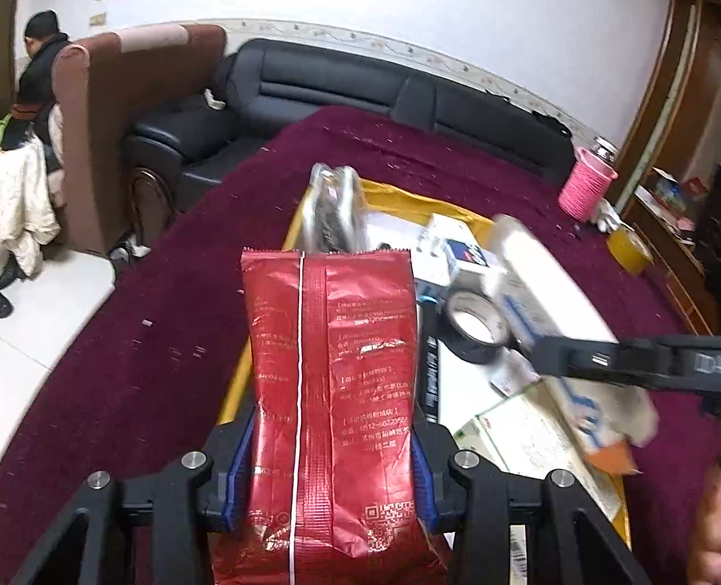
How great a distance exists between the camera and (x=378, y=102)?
4.350 ft

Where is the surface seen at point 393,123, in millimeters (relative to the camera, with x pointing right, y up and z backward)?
(78, 369, -658)

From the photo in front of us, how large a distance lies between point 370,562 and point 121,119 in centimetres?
138.2

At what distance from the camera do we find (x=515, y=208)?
19.22 inches

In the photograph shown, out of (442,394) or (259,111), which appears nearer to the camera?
(442,394)

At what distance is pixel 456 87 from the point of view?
4.361ft

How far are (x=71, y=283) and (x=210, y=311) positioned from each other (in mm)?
1342

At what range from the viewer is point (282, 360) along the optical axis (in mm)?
101

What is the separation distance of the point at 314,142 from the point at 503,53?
1.565m

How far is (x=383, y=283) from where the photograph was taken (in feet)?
0.389

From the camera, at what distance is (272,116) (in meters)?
1.290

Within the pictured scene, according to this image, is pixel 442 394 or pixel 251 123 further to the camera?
pixel 251 123

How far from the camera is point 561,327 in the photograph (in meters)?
0.158

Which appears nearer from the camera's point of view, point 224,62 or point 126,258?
point 126,258

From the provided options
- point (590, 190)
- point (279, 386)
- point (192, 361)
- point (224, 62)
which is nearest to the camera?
point (279, 386)

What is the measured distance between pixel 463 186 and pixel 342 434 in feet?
1.552

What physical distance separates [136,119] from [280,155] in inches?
41.96

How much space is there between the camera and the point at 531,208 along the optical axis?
522 millimetres

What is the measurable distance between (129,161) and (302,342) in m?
1.333

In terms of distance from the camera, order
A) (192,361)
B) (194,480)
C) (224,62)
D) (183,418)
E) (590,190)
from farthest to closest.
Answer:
(224,62) → (590,190) → (192,361) → (183,418) → (194,480)

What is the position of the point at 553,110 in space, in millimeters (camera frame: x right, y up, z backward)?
(1098, 1022, -1429)

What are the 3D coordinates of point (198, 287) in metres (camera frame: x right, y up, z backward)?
(-0.106, 0.004, -0.200)

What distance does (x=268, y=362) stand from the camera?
0.100 m
